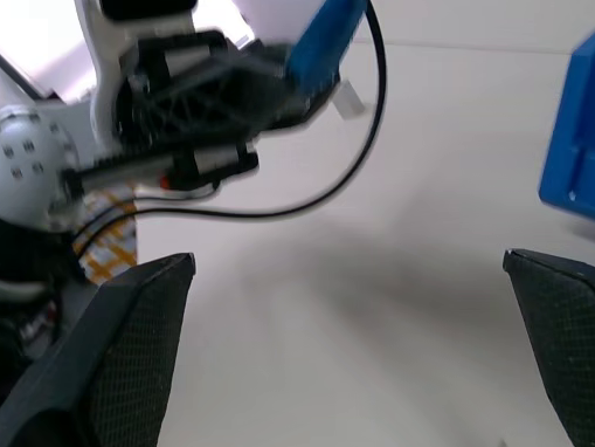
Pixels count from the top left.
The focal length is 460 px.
(1) 200mm — is the point at (64, 122) closer than that to the camera?
a) No
b) Yes
Solution: a
(2) how far is it the point at (548, 193) to the point at (45, 139)
a) 160mm
b) 253mm
Solution: b
(3) the point at (122, 316) vs the point at (45, 139), which is further away
a) the point at (122, 316)
b) the point at (45, 139)
Solution: b
(4) Give me the depth of the point at (12, 256).
a) 196mm
b) 283mm
Solution: b
(5) Give me the range from the camera to the point at (548, 193).
a) 188mm
b) 382mm
Solution: a
(6) Estimate how far from the lens the point at (89, 184) is.
a) 28mm
b) 93mm
c) 169mm
d) 51mm
Solution: c
